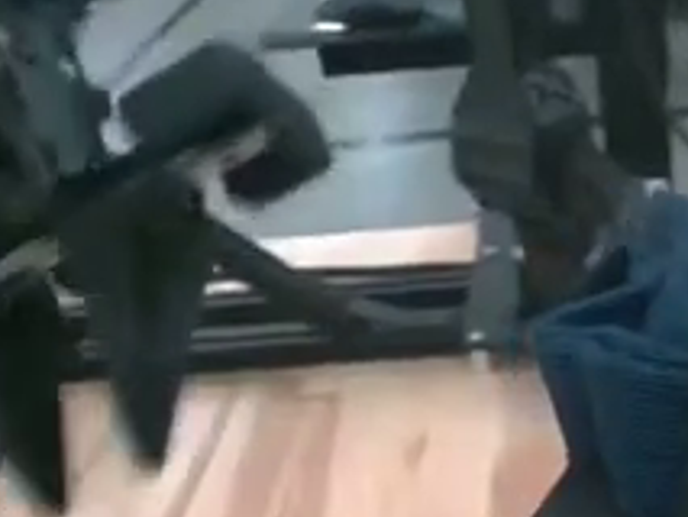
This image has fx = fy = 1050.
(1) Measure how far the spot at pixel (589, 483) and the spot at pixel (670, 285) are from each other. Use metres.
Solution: 0.023 m
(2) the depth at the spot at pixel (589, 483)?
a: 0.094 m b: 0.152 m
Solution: a: 0.094 m
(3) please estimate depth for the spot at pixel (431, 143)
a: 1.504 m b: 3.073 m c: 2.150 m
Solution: b: 3.073 m
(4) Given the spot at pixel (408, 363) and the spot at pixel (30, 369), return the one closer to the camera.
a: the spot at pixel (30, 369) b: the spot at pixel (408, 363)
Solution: a: the spot at pixel (30, 369)
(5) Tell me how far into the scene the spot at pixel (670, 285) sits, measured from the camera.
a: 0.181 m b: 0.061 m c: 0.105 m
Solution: c: 0.105 m
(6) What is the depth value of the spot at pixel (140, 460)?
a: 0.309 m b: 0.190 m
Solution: a: 0.309 m
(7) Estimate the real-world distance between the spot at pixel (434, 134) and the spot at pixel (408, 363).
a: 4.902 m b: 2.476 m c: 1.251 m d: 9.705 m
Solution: b: 2.476 m
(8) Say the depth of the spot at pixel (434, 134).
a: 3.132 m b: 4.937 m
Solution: a: 3.132 m
